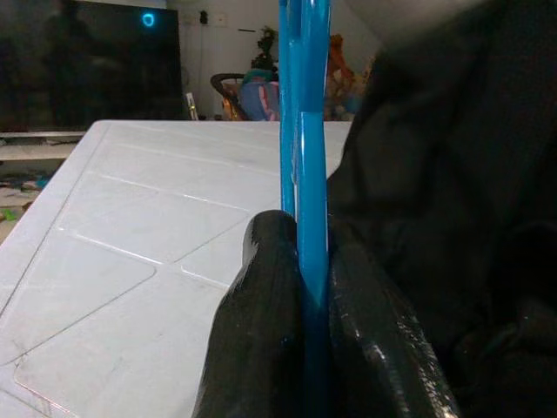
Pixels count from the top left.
For the spot at column 18, row 266 and the spot at column 251, row 297, how much farther from the camera is the first? Reply in plain English.
Seen from the camera, the spot at column 18, row 266 lies further off than the spot at column 251, row 297 by about 18.7 cm.
For the spot at column 73, row 225 and the spot at column 285, row 286, how much farther from the camera is the first? Reply in plain English.
Seen from the camera, the spot at column 73, row 225 lies further off than the spot at column 285, row 286 by about 24.4 cm.
Camera-to-spot at column 315, row 257 range? Reply in plain English.
The spot at column 315, row 257 has a depth from the camera of 7.0 cm.
Depth estimate for the spot at column 91, row 240, please. Reply in plain English.
Along the camera's viewing axis, the spot at column 91, row 240 is 28.9 cm out.
Tell me the distance from the viewpoint to the spot at column 238, row 306. Reply in plain English.
From the viewpoint of this photo, the spot at column 238, row 306 is 6.2 cm away.
